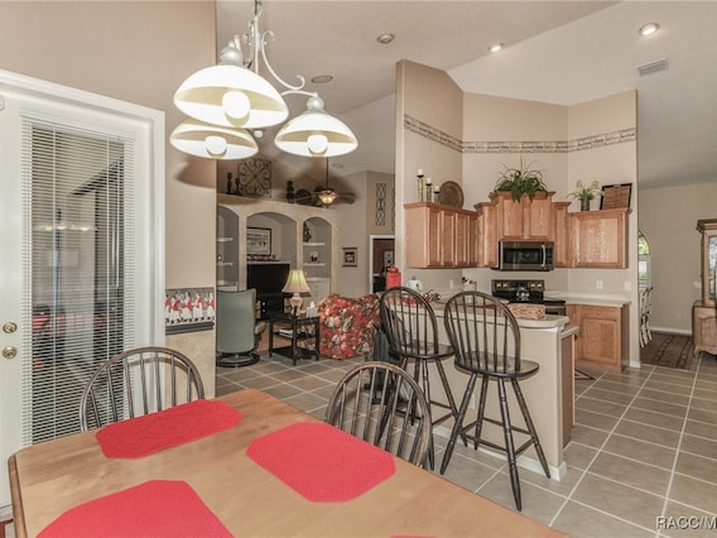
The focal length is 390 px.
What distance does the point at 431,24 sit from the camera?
384cm

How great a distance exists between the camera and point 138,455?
1293mm

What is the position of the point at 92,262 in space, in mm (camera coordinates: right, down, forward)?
(-1696, -45, 2448)

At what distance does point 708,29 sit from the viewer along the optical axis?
3969mm

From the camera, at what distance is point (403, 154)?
4.50 metres

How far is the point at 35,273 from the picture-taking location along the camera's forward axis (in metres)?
2.22

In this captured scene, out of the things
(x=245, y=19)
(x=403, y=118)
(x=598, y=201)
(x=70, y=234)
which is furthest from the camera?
(x=598, y=201)

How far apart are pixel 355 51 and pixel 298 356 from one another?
3882 millimetres

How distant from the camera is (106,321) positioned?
8.22 ft

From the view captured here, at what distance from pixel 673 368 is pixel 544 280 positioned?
1.86 meters

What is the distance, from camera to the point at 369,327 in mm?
5453

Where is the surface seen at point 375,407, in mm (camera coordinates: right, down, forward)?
(166, 1369, 3895)

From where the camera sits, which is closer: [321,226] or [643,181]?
[643,181]

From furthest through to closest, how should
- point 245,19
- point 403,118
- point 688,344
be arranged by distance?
point 688,344 > point 403,118 > point 245,19

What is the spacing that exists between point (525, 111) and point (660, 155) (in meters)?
2.82

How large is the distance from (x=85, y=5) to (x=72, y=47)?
273mm

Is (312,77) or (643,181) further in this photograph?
(643,181)

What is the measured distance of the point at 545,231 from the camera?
17.5ft

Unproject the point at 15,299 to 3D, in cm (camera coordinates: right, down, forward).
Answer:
(-191, 17, 212)

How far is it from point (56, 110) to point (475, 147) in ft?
15.7

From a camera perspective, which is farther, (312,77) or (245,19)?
(312,77)

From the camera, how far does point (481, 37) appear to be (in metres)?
4.11

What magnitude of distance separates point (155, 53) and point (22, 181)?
119 cm
